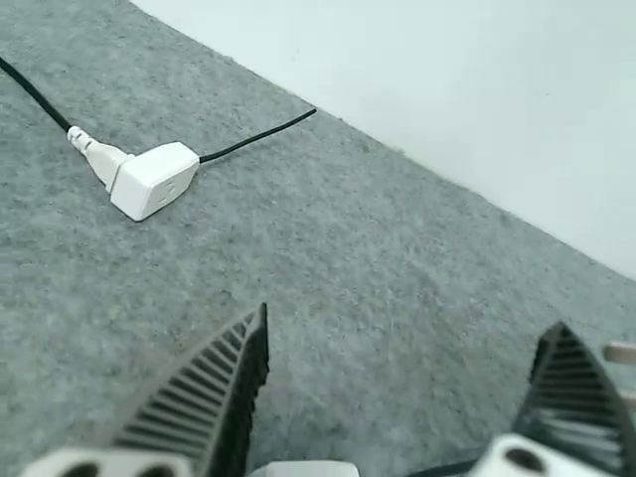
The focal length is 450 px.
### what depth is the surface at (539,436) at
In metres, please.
0.082 m

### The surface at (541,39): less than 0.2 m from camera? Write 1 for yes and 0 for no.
0

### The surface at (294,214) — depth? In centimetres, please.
26.2 cm

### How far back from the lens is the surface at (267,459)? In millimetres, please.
179 mm

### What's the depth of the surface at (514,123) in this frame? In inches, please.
15.2 in

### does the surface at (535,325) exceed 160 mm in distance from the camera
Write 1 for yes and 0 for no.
1

